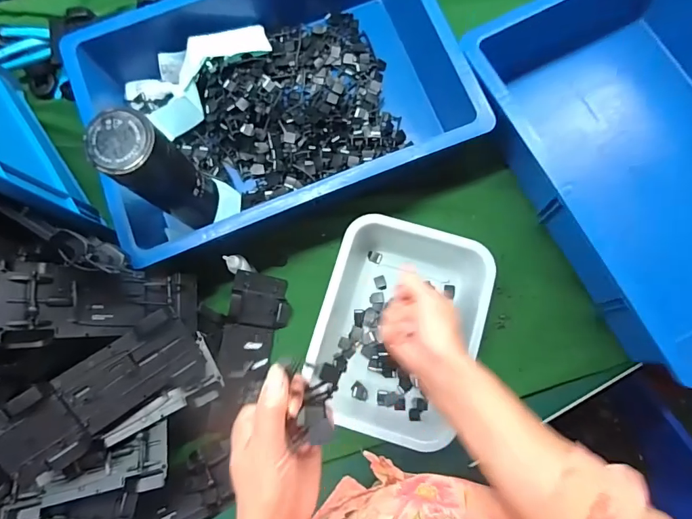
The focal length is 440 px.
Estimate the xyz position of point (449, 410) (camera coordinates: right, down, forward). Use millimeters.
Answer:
(95, 139, 403)

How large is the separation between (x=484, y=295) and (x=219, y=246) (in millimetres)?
333

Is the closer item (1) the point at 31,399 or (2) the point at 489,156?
(1) the point at 31,399

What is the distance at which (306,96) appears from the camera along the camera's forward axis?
0.62 meters

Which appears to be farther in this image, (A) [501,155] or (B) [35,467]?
(A) [501,155]

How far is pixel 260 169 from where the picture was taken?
60.4 cm

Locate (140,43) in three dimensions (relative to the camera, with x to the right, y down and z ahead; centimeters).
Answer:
(-27.4, -28.8, 58.6)

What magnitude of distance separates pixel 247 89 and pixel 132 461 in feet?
1.52

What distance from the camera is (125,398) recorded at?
0.46m

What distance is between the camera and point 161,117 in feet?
1.91

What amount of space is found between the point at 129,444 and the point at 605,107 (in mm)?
734

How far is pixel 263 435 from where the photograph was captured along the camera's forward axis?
29.6cm

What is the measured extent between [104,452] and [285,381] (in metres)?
0.29

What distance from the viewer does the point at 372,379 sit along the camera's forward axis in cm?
55.7

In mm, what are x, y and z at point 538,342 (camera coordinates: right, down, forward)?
(259, 112, 591)

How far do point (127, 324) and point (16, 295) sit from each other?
0.10 metres

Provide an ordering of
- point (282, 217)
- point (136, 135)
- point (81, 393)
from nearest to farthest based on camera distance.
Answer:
point (136, 135) < point (81, 393) < point (282, 217)

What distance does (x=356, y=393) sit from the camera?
56.0 centimetres

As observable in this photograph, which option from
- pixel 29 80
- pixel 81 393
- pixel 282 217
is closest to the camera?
pixel 81 393

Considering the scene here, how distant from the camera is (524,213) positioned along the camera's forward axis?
590 millimetres

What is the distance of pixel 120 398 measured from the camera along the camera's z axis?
455 millimetres

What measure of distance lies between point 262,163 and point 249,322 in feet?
0.71

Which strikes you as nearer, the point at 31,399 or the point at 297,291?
the point at 31,399
